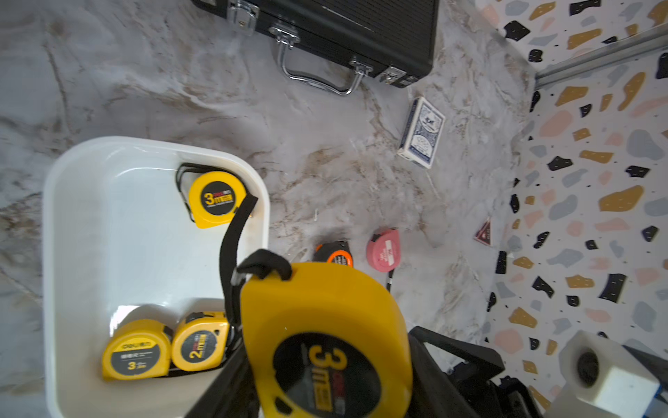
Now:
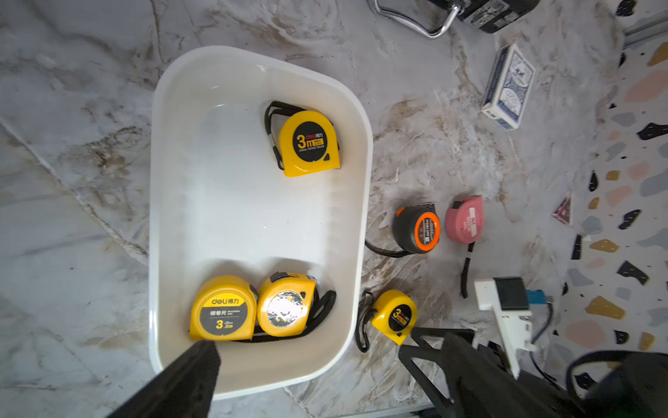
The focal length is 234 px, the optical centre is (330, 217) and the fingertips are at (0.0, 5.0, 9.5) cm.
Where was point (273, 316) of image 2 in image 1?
[187, 353]
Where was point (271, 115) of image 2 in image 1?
[182, 174]
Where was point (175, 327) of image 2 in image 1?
[86, 372]
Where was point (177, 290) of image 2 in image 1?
[88, 337]
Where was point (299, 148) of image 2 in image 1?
[208, 204]
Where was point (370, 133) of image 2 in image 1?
[265, 193]
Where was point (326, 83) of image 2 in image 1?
[220, 157]
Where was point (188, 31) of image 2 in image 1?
[97, 105]
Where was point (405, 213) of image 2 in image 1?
[322, 250]
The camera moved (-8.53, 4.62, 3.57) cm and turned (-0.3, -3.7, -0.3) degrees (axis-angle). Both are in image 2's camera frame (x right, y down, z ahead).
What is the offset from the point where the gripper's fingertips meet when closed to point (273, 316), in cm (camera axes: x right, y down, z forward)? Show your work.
Same point in image 1: (187, 353)
Lens distortion: small
Corrected for the turn = (187, 353) rotated by (0.3, 3.7, 0.3) degrees = (207, 346)
Disparity in x = 207 − 273 = -66 px
Pixels from centre = 207 − 330 = -123 px
Depth = (focal length × move right − pixels from centre × move ahead) / disparity = (234 × (-8.53) − (-123) × 3.57) / (-66) = (-1996.02 − (-439.11)) / (-66) = -1556.91 / (-66) = 23.6 cm
Right of the camera ≈ -5.7 cm
Down from the camera ≈ 9.2 cm
Offset = (right, down, depth) − fingertips = (-5.7, 9.2, 23.6) − (0.0, 5.0, 9.5) = (-5.7, 4.2, 14.1) cm
Between the fingers? no
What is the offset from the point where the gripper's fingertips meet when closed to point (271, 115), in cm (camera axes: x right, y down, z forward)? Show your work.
Same point in image 1: (182, 174)
Lens distortion: small
Corrected for the turn = (182, 174) rotated by (0.3, 3.7, 0.3) degrees = (202, 174)
Disparity in x = 202 − 271 = -69 px
Pixels from centre = 202 − 330 = -128 px
Depth = (focal length × move right − pixels from centre × move ahead) / disparity = (234 × (-8.53) − (-128) × 3.57) / (-69) = (-1996.02 − (-456.96)) / (-69) = -1539.06 / (-69) = 22.3 cm
Right of the camera ≈ -5.6 cm
Down from the camera ≈ -9.1 cm
Offset = (right, down, depth) − fingertips = (-5.6, -9.1, 22.3) − (0.0, 5.0, 9.5) = (-5.6, -14.1, 12.8) cm
Between the fingers? no
